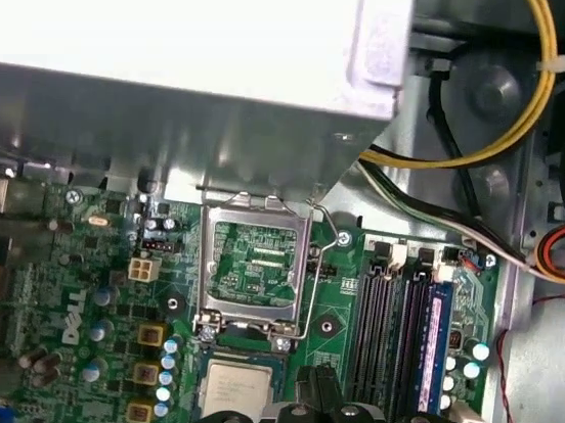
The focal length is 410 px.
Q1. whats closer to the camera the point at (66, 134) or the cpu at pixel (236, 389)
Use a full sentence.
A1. In the depth comparison of the point at (66, 134) and the cpu at pixel (236, 389), the closer one is the point at (66, 134).

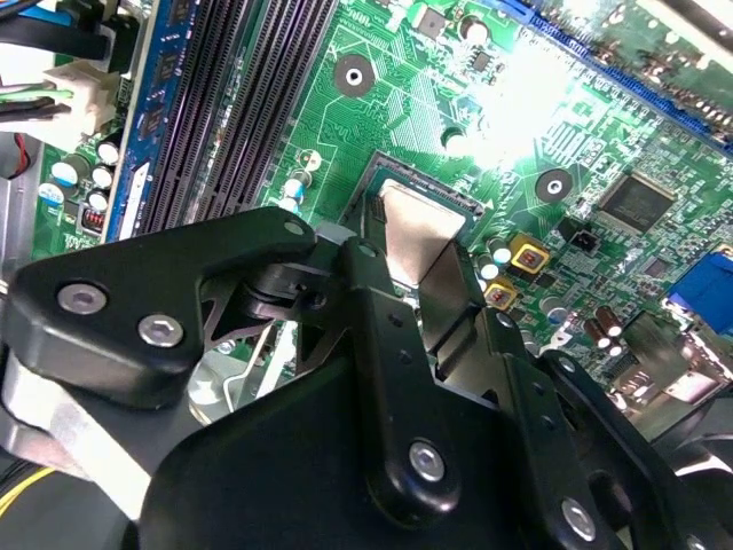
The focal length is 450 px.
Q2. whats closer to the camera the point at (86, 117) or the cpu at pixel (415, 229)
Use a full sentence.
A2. In the depth comparison of the point at (86, 117) and the cpu at pixel (415, 229), the closer one is the point at (86, 117).

